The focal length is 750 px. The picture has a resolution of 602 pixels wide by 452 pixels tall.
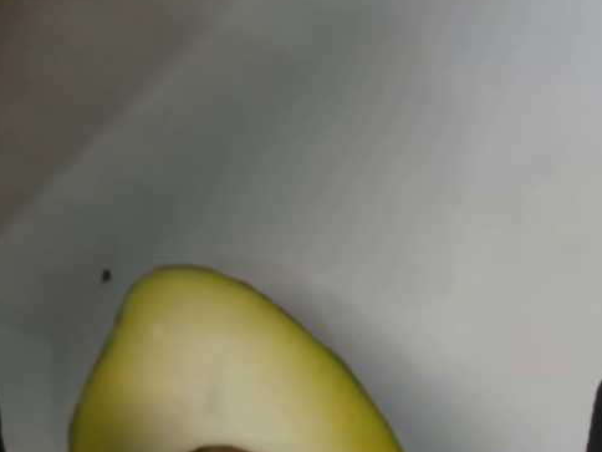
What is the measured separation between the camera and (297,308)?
0.507 ft

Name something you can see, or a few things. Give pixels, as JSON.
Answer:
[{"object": "avocado", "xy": [236, 392]}]

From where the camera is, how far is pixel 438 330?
15.7 centimetres

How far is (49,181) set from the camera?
5.80 inches

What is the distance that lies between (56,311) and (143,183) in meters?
0.031

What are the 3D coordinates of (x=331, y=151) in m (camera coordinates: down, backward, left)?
(-0.015, -0.151, -0.006)

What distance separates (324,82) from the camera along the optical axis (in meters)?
0.149

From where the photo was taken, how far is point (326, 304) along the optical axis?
0.155 meters

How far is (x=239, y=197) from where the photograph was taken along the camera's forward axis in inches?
5.93

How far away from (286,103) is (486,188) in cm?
4.4

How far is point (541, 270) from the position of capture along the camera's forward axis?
0.157 metres

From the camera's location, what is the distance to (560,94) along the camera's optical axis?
0.153 meters

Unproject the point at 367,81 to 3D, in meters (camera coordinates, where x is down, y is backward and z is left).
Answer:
(-0.029, -0.150, -0.013)

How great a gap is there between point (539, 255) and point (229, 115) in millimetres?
70

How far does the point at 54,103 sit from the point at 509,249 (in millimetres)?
96
